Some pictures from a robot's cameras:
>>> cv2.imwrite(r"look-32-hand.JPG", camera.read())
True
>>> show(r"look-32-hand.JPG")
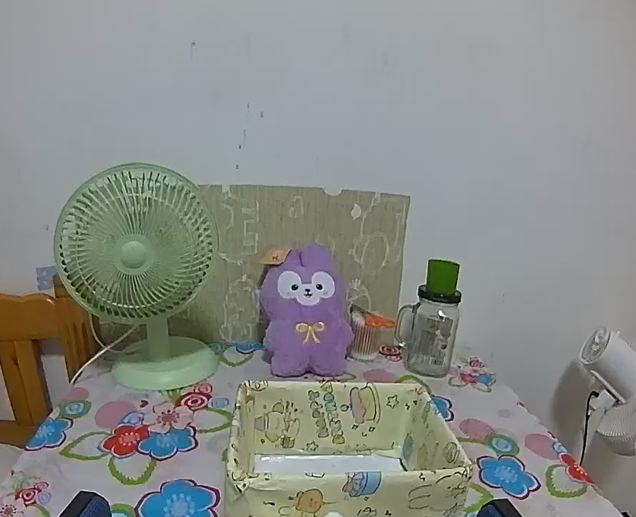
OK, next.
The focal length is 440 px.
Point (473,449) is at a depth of forty-nine centimetres.
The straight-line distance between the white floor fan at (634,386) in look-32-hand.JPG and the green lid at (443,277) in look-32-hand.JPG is fifty centimetres.
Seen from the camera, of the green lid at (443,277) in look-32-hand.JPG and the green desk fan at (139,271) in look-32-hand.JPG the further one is the green lid.
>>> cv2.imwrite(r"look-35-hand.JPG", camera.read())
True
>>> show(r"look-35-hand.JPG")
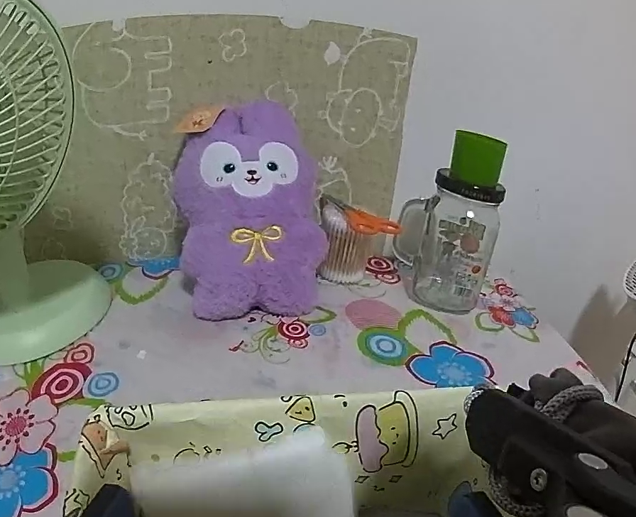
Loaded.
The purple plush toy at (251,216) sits thirty-nine centimetres from the camera.
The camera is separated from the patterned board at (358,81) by forty-eight centimetres.
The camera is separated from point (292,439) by seventeen centimetres.
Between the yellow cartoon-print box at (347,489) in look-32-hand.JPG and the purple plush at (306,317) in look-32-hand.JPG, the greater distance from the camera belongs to the purple plush.
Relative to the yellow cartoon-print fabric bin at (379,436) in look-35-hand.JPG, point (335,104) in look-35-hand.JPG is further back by thirty centimetres.
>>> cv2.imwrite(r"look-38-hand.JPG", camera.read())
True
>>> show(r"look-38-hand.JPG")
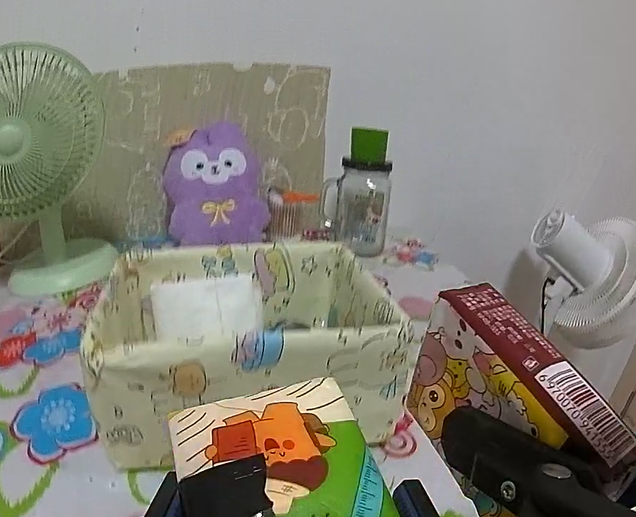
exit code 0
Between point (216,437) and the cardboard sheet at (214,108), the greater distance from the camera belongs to the cardboard sheet at (214,108).
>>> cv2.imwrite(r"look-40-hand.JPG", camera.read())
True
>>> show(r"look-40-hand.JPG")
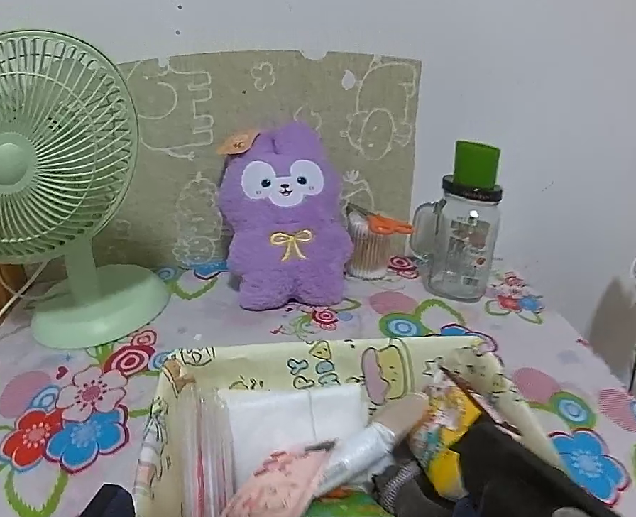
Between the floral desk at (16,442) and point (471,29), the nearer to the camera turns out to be the floral desk at (16,442).
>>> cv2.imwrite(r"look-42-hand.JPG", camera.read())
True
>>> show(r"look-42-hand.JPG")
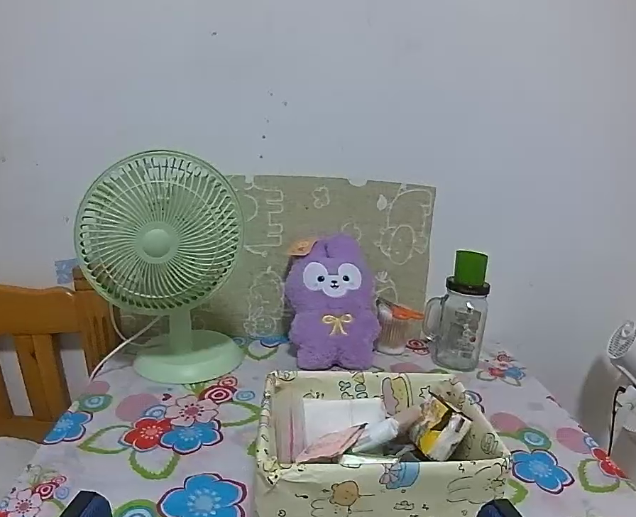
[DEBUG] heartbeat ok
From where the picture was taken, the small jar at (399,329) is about seventy-two centimetres away.
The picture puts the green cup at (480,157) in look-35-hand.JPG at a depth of forty centimetres.
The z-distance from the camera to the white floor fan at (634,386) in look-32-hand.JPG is seventy-one centimetres.
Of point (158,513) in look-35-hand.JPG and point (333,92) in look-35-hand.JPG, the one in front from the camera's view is point (158,513) in look-35-hand.JPG.
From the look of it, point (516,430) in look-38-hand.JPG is ten centimetres from the camera.
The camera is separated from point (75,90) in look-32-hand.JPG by sixty-six centimetres.
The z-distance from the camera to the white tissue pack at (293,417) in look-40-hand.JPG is twenty-three centimetres.
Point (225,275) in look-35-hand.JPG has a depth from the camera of thirty-eight centimetres.
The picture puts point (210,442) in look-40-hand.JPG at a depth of twenty centimetres.
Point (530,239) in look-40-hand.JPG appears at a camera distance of sixty-seven centimetres.
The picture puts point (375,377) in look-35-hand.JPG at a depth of thirty-four centimetres.
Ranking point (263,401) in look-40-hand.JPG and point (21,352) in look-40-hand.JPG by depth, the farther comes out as point (21,352) in look-40-hand.JPG.
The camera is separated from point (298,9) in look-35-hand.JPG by forty-three centimetres.
